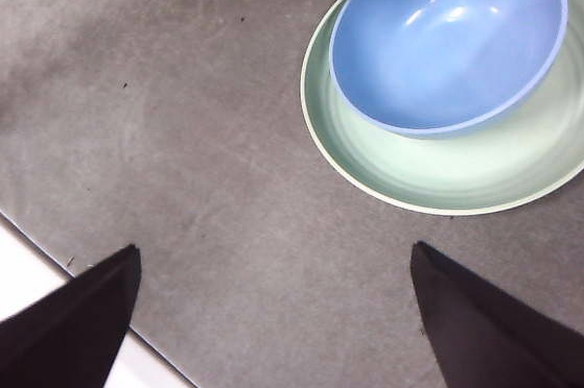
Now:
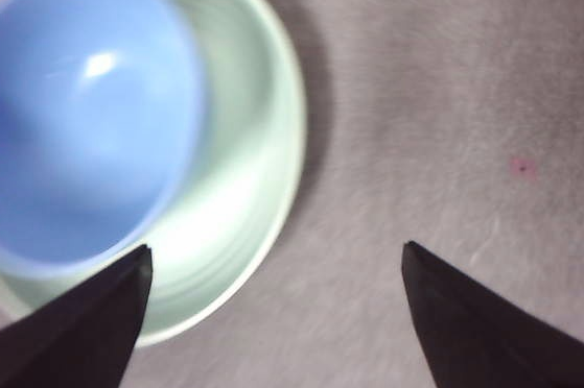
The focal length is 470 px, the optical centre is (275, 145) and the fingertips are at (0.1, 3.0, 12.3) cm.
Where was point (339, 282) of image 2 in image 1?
[580, 248]
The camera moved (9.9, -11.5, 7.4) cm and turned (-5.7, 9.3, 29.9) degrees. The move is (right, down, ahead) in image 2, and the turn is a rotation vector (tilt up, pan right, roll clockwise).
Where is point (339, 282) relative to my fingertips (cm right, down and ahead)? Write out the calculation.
Same point in image 1: (580, 248)
Lens distortion: small
Corrected for the turn = (580, 248) rotated by (5.7, -9.3, -29.9) degrees = (482, 63)
Parallax in y = 63 - 282 = -219 px
Pixels from centre = 63 - 145 = -82 px
Depth = (focal length * move down - pixels from centre * move ahead) / parallax = (470 * (-11.5) - (-82) * 7.4) / (-219) = (-5405 - (-606.8)) / (-219) = -4798.2 / (-219) = 21.9 cm
Right of the camera = (x - centre x) * depth / focal length = (339 - 275) * 21.9 / 470 = 3.0 cm
Down from the camera = (y - centre y) * depth / focal length = (282 - 145) * 21.9 / 470 = 6.4 cm
From the fingertips = (right, down, depth) - fingertips = (3.0, 6.4, 21.9) - (0.1, 3.0, 12.3) = (2.9, 3.4, 9.6) cm
Between the fingers? no
